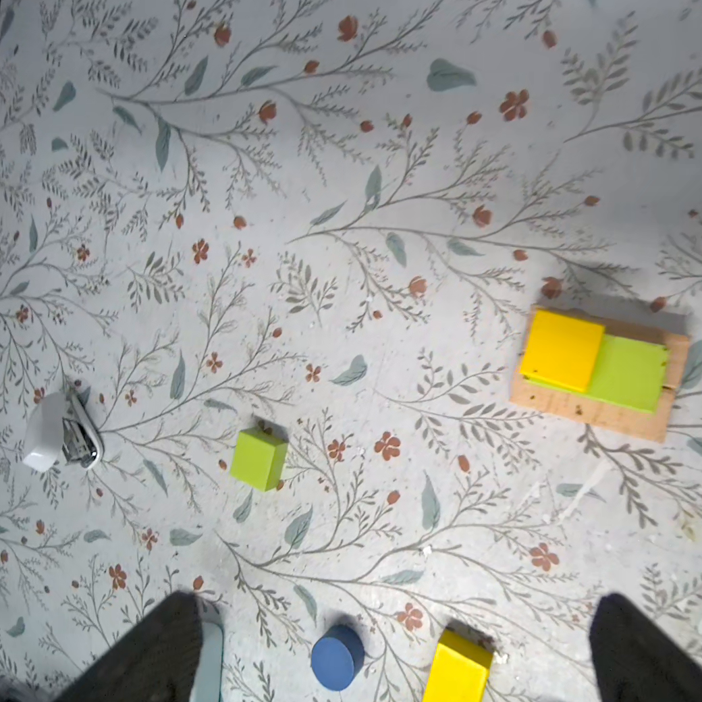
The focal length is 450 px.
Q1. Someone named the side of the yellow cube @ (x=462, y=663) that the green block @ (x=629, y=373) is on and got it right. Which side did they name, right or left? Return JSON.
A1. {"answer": "right"}

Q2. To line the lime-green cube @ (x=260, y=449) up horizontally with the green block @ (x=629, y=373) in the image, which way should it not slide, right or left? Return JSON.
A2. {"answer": "left"}

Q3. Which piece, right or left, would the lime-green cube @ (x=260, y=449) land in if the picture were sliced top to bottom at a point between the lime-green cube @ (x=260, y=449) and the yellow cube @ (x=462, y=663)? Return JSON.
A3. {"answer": "left"}

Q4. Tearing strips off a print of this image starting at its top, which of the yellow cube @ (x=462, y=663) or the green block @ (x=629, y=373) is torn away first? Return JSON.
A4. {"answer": "the green block"}

